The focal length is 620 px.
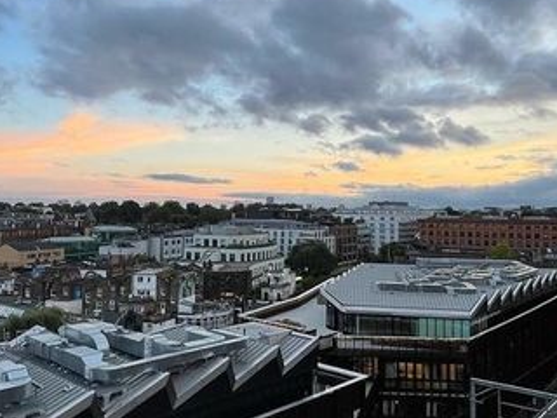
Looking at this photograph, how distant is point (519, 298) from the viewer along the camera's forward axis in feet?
217

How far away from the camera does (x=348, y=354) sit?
53.5 m

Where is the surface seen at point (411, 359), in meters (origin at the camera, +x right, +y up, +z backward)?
(10.98, -12.48, -52.87)

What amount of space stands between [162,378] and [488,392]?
33.3 meters

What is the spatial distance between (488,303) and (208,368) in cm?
3568

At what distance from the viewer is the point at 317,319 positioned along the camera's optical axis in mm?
64492

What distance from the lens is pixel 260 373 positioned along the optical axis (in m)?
31.3

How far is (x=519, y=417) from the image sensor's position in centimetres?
6395

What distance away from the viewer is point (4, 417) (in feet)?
68.7

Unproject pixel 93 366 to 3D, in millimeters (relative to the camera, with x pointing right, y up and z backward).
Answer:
(-7749, -6482, -25546)

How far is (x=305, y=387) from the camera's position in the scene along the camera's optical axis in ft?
117

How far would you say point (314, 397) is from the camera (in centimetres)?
3346

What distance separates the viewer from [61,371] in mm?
27261

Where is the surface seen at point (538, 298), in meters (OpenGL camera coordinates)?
(29.89, -10.20, -73.42)

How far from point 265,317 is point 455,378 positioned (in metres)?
21.4
